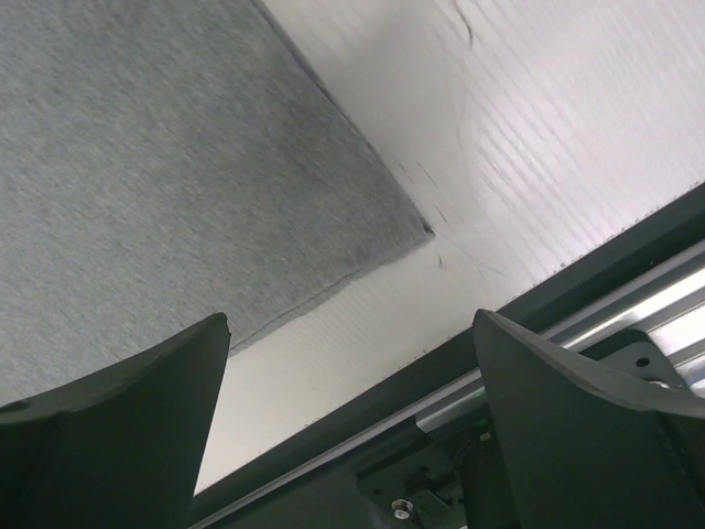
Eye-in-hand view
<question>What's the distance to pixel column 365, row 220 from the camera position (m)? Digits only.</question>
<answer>0.201</answer>
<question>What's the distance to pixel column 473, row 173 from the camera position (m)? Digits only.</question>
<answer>0.187</answer>
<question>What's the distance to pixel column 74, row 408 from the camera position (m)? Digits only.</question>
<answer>0.072</answer>
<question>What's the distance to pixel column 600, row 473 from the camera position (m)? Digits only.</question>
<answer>0.073</answer>
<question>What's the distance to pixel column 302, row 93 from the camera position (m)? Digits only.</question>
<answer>0.176</answer>
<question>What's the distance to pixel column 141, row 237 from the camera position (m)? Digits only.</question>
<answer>0.217</answer>
